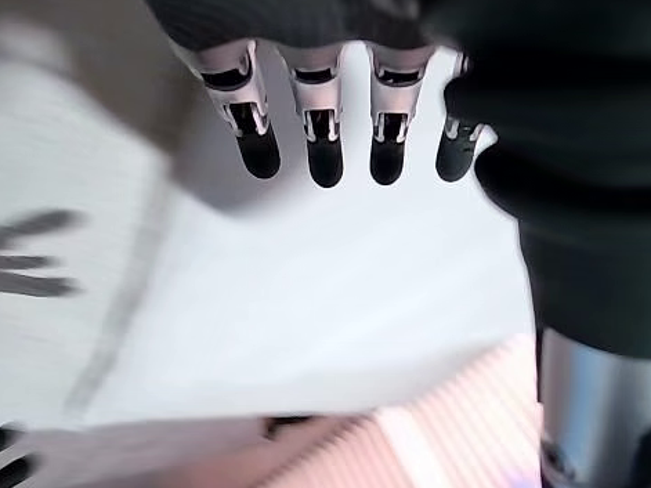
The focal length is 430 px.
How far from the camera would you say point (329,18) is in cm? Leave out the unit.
7.4
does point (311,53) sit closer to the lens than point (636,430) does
No
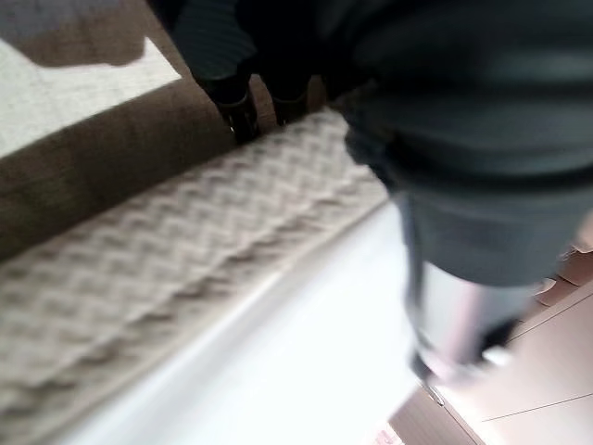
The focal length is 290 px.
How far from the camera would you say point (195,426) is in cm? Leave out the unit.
8.1
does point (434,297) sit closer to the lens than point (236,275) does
No
